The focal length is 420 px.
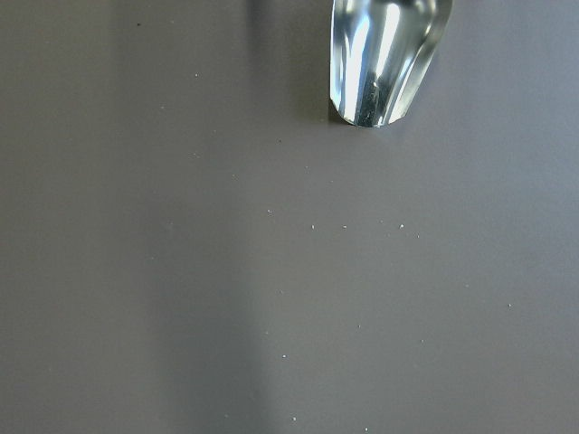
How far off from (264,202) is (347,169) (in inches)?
3.22

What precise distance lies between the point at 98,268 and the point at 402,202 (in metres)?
0.28

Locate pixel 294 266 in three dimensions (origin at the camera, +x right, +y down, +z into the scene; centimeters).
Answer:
(0.3, 4.6, 38.3)

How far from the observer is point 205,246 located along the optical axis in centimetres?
38.4

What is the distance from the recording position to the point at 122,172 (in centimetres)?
38.4

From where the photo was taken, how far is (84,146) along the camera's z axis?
0.38 m

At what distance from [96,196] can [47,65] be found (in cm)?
12.9

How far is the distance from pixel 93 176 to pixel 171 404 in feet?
0.73

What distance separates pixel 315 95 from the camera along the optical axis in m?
0.38

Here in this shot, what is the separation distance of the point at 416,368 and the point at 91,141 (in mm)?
364

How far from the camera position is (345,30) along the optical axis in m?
0.35

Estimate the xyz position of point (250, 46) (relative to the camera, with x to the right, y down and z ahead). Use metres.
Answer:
(-0.037, -0.155, 0.382)

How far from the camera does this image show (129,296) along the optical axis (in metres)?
0.39

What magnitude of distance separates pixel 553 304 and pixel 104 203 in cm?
42.1

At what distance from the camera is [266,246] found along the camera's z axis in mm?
383

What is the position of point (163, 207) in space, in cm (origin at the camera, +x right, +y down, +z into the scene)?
(-11.7, -0.7, 38.4)

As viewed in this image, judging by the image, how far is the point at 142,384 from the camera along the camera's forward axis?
0.39m

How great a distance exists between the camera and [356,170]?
382 millimetres
